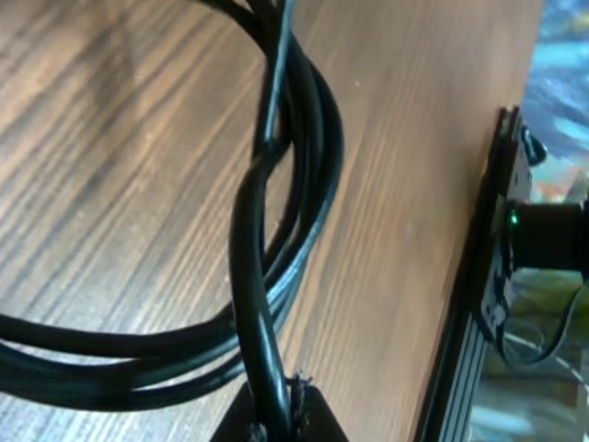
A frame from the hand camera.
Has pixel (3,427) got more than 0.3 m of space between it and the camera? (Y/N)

N

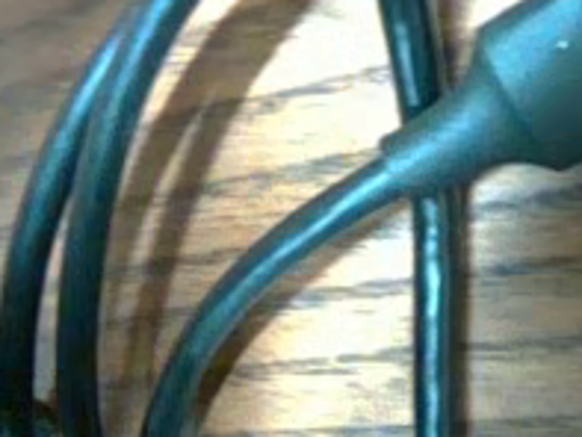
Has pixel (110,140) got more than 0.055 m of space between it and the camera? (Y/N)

Y

